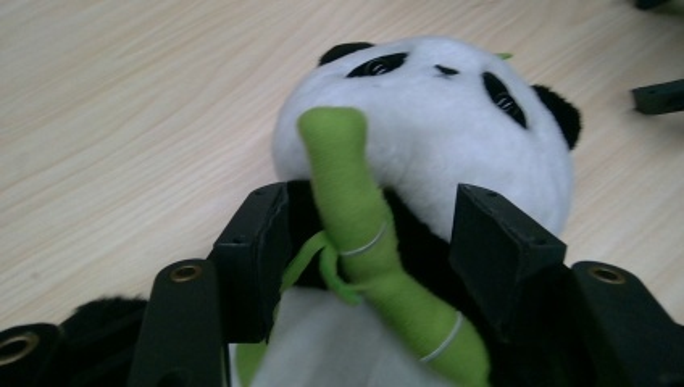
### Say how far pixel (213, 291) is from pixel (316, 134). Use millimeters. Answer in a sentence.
The 3D distance between pixel (213, 291) and pixel (316, 134) comes to 66 mm.

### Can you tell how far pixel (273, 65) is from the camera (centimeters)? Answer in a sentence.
Measured from the camera, pixel (273, 65) is 26.0 cm away.

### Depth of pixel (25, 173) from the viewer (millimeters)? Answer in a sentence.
Looking through the camera, pixel (25, 173) is about 238 mm away.

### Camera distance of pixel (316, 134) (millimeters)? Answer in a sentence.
Looking through the camera, pixel (316, 134) is about 115 mm away.

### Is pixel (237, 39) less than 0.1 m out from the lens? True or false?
False.

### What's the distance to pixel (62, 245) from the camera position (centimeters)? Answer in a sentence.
The z-distance from the camera to pixel (62, 245) is 22.2 cm.

